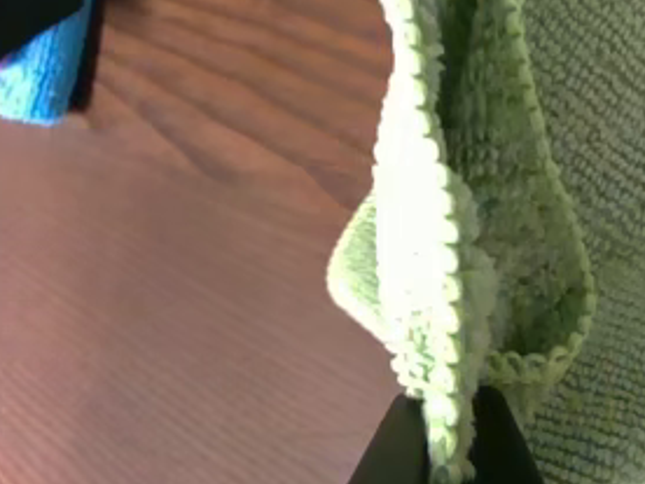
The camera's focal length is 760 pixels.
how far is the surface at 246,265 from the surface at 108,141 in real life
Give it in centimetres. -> About 9.8 centimetres.
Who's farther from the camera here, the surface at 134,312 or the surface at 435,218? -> The surface at 134,312.
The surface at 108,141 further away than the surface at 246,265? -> Yes.
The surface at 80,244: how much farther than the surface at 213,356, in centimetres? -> About 5.5 centimetres.
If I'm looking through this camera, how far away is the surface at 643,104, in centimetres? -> About 12.7 centimetres.
